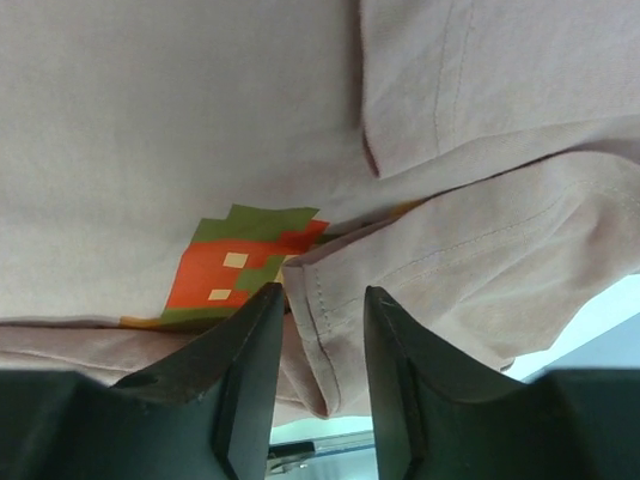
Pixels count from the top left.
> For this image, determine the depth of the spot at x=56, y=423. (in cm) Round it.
around 3 cm
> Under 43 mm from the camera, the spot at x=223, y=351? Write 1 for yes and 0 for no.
0
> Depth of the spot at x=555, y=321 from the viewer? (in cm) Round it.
around 24 cm
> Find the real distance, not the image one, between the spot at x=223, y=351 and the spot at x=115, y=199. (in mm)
around 58 mm
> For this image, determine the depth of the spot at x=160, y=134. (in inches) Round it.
around 4 in
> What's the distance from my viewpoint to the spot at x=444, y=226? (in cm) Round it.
around 16 cm
